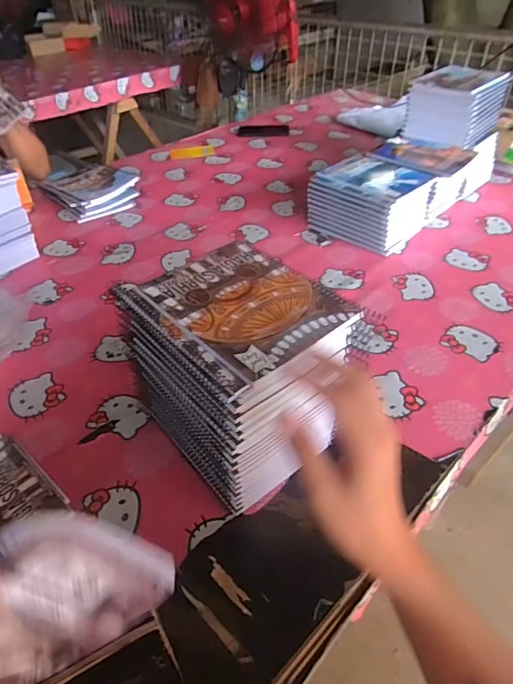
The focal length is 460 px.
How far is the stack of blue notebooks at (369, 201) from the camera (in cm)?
96.5
